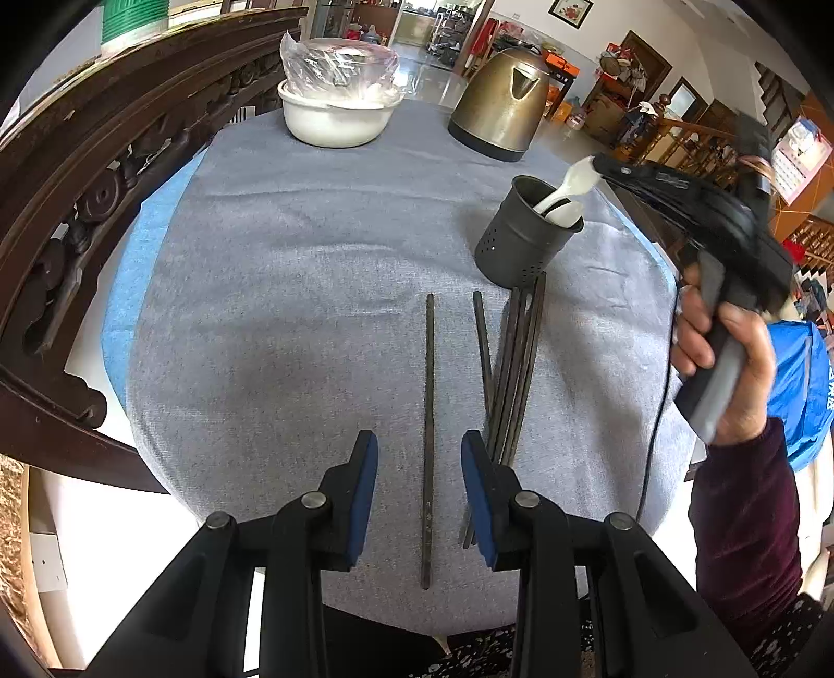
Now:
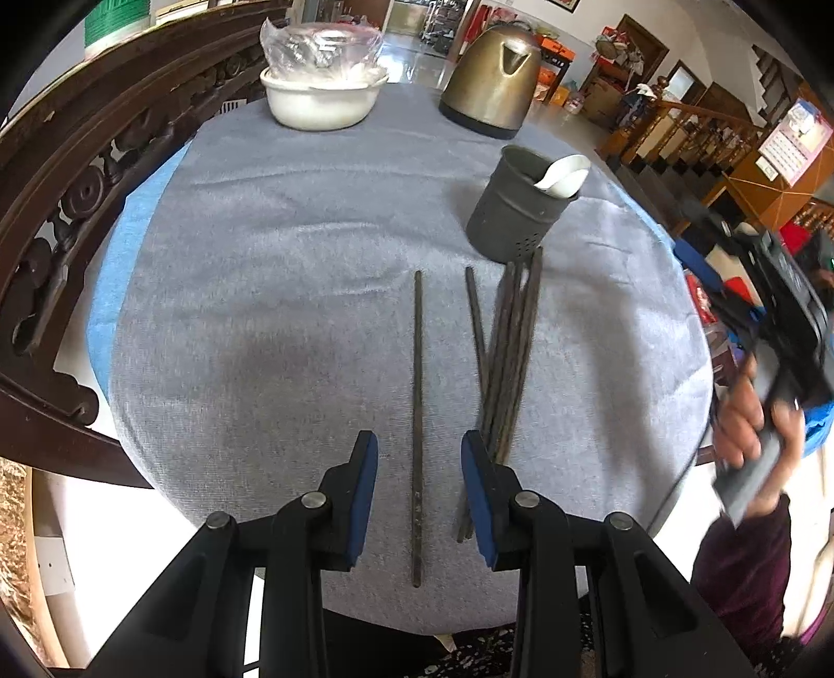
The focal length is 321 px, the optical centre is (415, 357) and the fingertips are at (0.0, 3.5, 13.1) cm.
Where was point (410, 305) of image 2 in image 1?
[422, 328]
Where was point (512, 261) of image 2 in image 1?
[517, 286]
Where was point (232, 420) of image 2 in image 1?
[253, 432]
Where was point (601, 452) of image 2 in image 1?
[594, 467]
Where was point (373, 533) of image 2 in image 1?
[387, 539]
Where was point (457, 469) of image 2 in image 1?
[462, 478]
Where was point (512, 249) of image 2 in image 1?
[518, 275]
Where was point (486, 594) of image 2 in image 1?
[488, 596]
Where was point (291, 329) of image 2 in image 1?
[309, 347]
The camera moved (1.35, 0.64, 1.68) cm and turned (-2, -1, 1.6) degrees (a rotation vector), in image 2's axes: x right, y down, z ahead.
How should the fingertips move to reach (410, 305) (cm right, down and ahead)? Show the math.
Same point in image 1: (422, 328)
Lens distortion: small
Corrected for the turn = (422, 328) rotated by (2, 1, -1.6) degrees = (427, 316)
Disparity in x = 427 - 410 = 17 px
Pixels from centre = 427 - 415 = 12 px
Depth = (focal length * move right - pixels from centre * move ahead) / disparity = (321 * 1.35 - 12 * 1.68) / 17 = (433.35 - 20.16) / 17 = 413.19 / 17 = 24.3 cm
Right of the camera = (x - centre x) * depth / focal length = (410 - 415) * 24.3 / 321 = -0.4 cm
Down from the camera = (y - centre y) * depth / focal length = (305 - 357) * 24.3 / 321 = -3.9 cm
Offset = (right, down, depth) - fingertips = (-0.4, -3.9, 24.3) - (0.0, 3.5, 13.1) = (-0.4, -7.4, 11.2) cm
Is that point where the fingertips would close? no
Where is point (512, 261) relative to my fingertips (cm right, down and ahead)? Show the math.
Same point in image 1: (517, 286)
Lens distortion: too large to triangulate
Estimated depth ≈ 29.5 cm
Right of the camera ≈ 9.4 cm
Down from the camera ≈ -9.5 cm
Offset = (right, down, depth) - fingertips = (9.4, -9.5, 29.5) - (0.0, 3.5, 13.1) = (9.4, -13.0, 16.4) cm
Is that point where the fingertips would close? no
